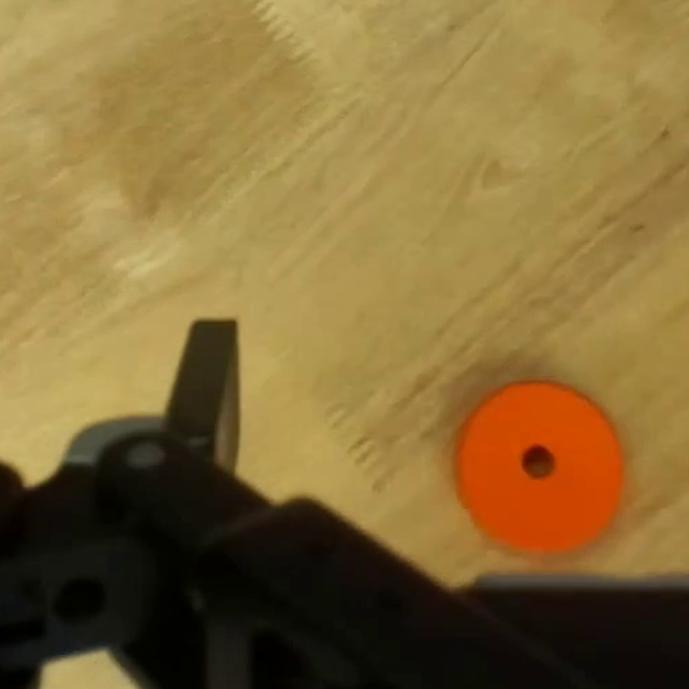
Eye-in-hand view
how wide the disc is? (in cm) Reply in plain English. About 3.8 centimetres, judging by the image.
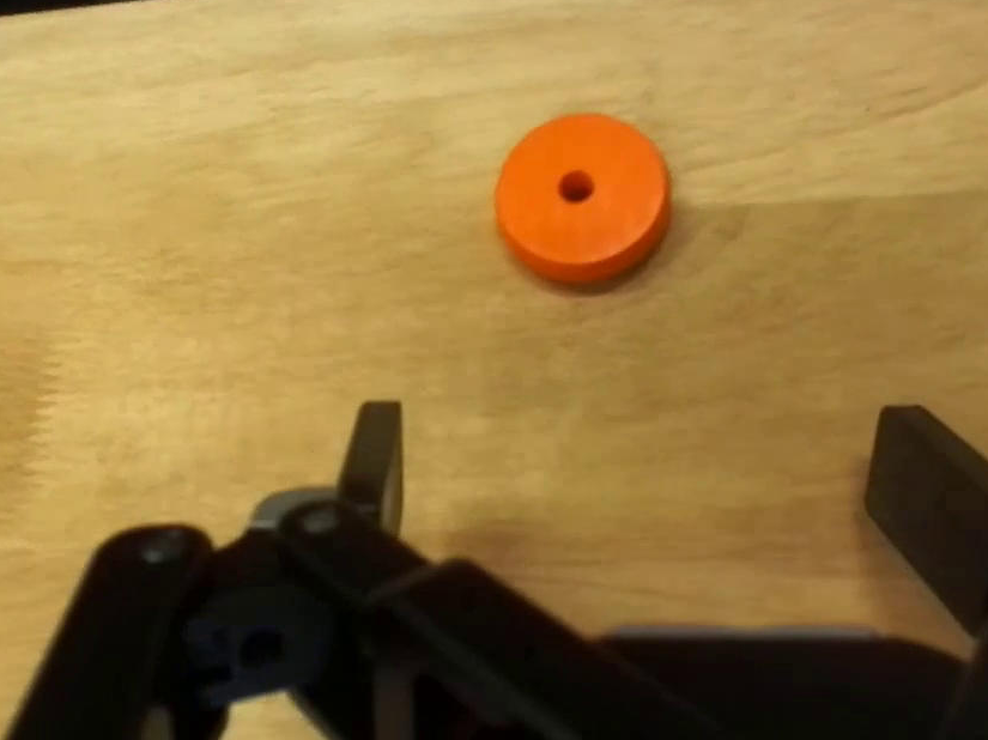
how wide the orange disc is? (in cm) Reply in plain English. About 3.7 centimetres, judging by the image.
